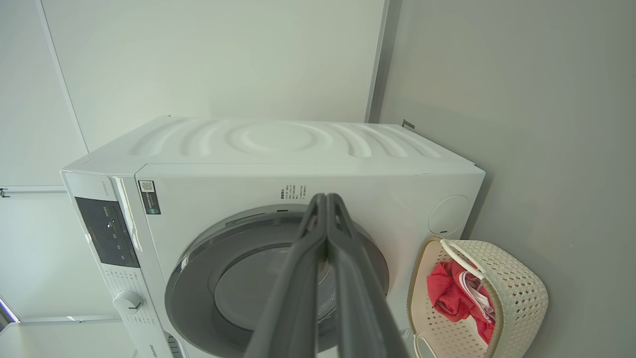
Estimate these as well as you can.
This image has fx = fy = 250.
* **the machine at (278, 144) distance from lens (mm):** 582
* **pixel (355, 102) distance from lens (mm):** 1021
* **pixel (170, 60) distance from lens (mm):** 864
